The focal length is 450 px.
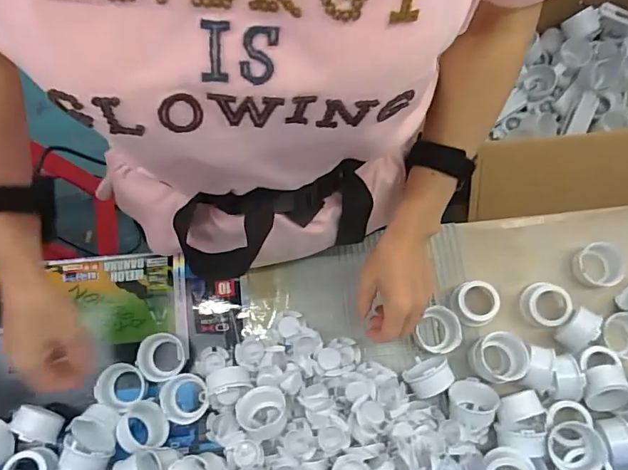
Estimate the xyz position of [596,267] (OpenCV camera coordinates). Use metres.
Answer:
(0.354, 0.041, 0.573)

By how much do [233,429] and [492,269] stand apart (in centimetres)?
38.4

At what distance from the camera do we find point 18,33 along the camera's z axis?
198 mm

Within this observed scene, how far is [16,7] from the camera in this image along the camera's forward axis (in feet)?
0.62

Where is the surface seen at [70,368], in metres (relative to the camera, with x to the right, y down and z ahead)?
(-0.230, 0.126, 0.423)

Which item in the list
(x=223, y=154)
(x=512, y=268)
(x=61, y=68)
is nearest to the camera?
(x=61, y=68)

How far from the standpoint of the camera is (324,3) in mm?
192

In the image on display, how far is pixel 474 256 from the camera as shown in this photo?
24.51 inches

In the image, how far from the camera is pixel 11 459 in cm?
48.1

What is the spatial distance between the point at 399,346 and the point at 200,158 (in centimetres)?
36.8

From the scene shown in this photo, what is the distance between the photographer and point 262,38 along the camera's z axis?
0.20m

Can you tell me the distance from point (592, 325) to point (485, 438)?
0.17 meters

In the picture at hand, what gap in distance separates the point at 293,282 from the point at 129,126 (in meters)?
0.36

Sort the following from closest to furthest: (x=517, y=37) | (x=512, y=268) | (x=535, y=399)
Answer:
(x=517, y=37)
(x=535, y=399)
(x=512, y=268)

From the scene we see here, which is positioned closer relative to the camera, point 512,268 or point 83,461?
point 83,461

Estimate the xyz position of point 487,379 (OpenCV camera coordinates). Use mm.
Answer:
(196, 163, 507)

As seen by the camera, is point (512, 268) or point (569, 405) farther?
point (512, 268)

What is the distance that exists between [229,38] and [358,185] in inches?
9.15

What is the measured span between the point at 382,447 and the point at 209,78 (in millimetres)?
404

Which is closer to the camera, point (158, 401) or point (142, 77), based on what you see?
point (142, 77)

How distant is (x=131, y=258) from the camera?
0.57 m

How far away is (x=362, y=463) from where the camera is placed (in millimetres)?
444

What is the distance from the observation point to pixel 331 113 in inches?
9.46
